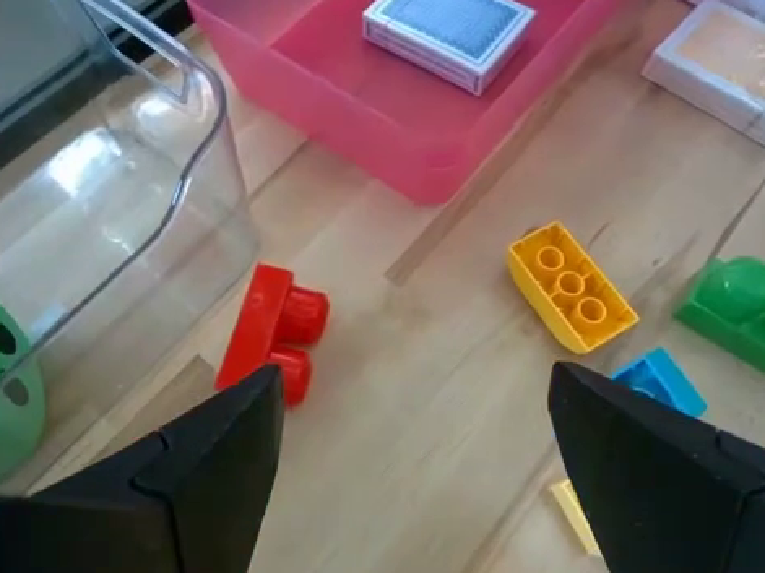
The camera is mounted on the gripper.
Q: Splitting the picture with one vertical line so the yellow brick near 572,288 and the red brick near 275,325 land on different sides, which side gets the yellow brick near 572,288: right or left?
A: Right
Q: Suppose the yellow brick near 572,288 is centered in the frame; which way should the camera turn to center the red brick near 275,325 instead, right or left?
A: Left
